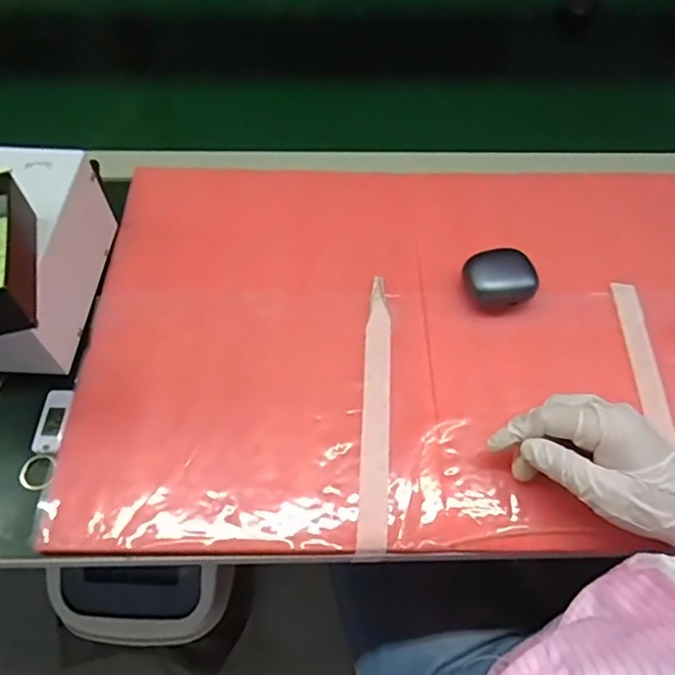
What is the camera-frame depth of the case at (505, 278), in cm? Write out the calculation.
Opposite edges: (462, 278), (538, 279)
Real span across the view ≈ 6.2 cm
Apparent span = sqrt((538 - 462)^2 + (279 - 278)^2) = 76 px
Focal length ≈ 560 px
Depth = focal length * real span / apparent span = 560 * 6.2 / 76 = 45.7 cm
